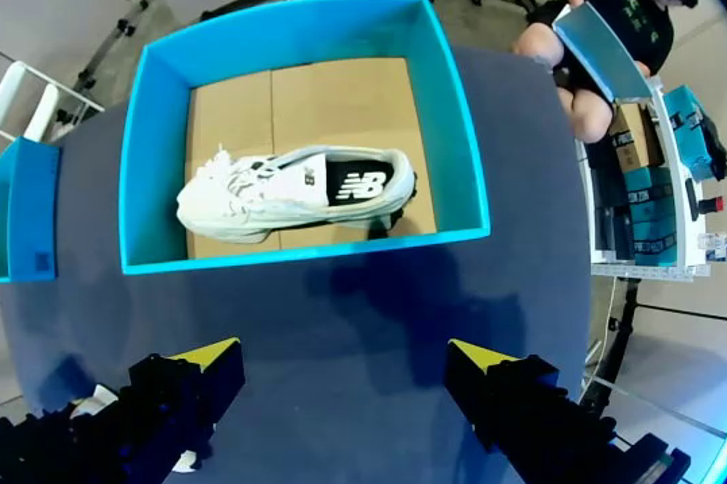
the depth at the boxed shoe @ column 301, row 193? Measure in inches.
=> 10.6 inches
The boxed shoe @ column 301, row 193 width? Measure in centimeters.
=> 7.9 centimeters
